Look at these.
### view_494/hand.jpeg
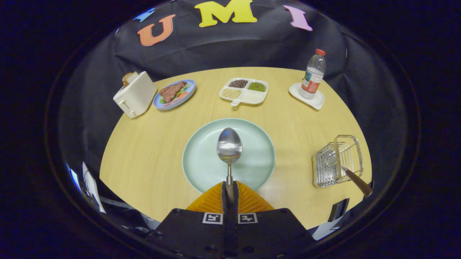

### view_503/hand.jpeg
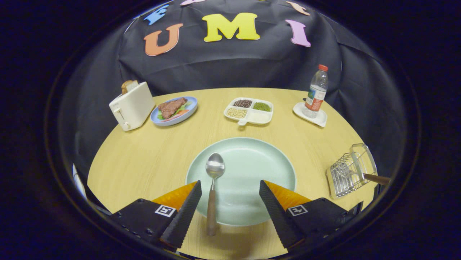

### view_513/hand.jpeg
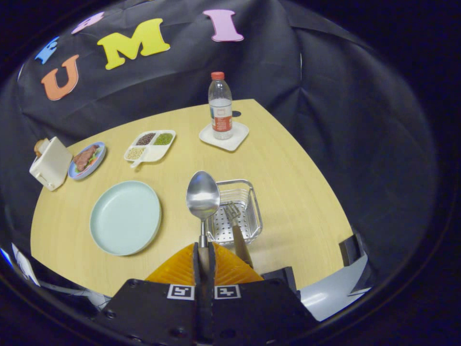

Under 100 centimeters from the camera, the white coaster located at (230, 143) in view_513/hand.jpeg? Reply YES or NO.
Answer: YES.
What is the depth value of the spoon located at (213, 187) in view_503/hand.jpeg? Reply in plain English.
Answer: Roughly 17.7 centimeters.
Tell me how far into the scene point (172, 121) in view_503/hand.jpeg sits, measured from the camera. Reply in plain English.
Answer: Close to 34.1 centimeters.
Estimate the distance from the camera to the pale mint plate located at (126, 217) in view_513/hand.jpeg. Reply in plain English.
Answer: 28.6 centimeters, roughly.
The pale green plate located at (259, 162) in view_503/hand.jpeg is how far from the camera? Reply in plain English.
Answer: The camera is 23.5 centimeters from the pale green plate located at (259, 162) in view_503/hand.jpeg.
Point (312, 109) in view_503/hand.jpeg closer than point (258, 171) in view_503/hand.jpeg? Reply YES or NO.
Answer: NO.
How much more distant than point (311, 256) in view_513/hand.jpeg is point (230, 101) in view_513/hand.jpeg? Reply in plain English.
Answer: That's about 14.3 centimeters.
